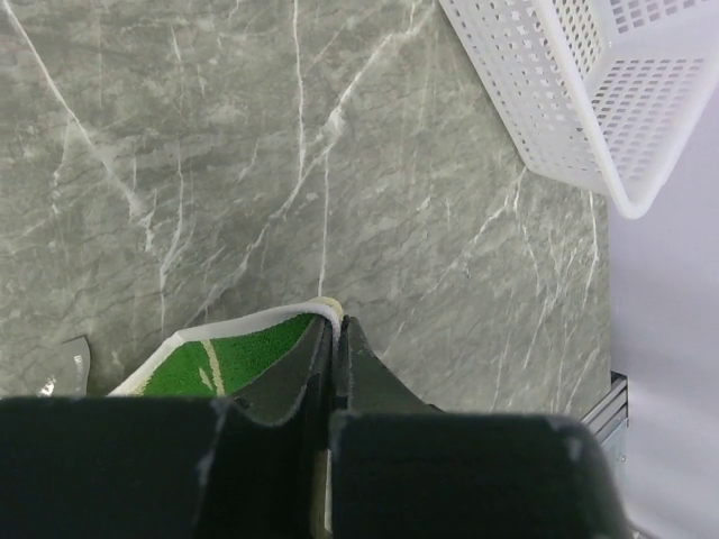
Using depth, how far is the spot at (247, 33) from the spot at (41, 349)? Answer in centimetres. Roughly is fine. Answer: I'd say 21 centimetres.
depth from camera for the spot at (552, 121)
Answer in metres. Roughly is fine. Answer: It's roughly 0.33 metres from the lens.
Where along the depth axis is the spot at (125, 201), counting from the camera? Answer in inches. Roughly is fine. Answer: Estimated at 9 inches.
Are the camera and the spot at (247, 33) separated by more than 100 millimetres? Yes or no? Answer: Yes.
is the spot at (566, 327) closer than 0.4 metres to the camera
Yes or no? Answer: No.
